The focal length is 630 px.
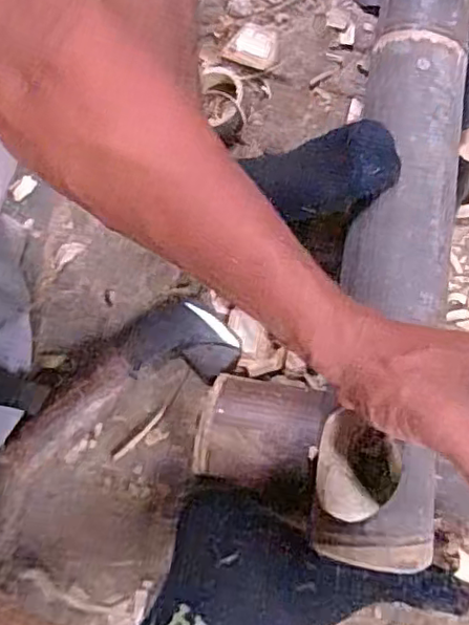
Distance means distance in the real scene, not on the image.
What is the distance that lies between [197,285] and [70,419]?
15.5 centimetres

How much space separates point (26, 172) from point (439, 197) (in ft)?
1.34

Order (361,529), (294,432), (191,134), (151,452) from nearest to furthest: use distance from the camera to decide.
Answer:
(191,134), (361,529), (294,432), (151,452)

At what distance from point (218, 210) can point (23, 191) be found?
1.247 ft

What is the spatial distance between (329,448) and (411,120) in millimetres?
273

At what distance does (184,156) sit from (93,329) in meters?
0.34

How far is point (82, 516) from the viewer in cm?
60.8

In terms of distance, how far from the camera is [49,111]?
0.992 ft

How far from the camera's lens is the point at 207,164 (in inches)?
12.58

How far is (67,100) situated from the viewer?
0.30 metres

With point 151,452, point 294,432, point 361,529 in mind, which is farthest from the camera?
point 151,452

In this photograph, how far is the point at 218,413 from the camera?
55.1 centimetres

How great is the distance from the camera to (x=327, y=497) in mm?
518

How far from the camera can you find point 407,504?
1.512 ft

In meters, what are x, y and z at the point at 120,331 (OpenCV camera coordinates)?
(-0.104, 0.013, 0.623)

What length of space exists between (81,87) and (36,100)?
0.070 feet

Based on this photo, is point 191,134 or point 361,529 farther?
point 361,529

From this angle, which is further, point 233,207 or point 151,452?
point 151,452

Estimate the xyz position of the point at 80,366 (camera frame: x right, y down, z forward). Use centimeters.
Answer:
(-13.6, 4.3, 61.7)

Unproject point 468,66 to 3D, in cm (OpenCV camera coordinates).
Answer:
(21.4, -22.4, 52.6)

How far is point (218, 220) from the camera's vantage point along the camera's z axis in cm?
32.3

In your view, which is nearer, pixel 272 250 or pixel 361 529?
pixel 272 250

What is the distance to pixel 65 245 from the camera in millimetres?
639
